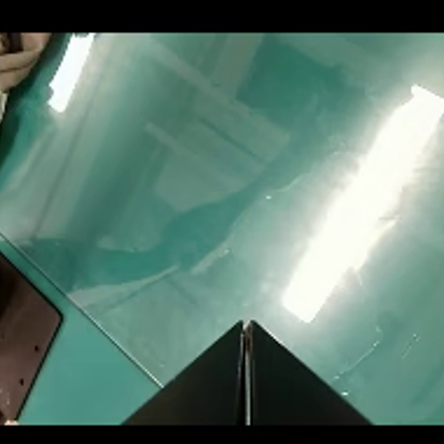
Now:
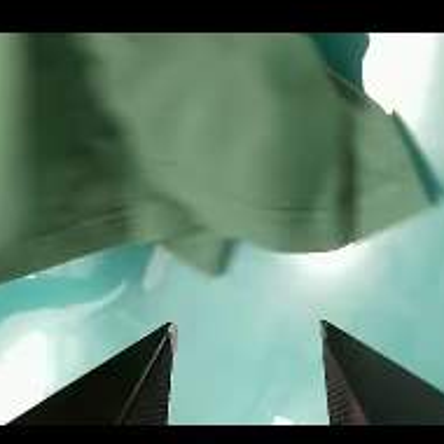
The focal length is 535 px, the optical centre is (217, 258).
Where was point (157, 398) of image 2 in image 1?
on the gripper
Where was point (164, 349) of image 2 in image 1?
on the gripper
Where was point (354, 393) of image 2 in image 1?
on the gripper
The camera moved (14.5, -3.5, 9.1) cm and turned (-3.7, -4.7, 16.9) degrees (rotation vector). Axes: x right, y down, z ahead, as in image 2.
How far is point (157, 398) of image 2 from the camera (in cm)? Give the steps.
Match in image 1: it moves with the camera, so can't triangulate
Depth by eye ≈ 14.9 cm
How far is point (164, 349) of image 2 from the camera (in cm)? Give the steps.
Match in image 1: it moves with the camera, so can't triangulate
Depth by eye ≈ 15.2 cm
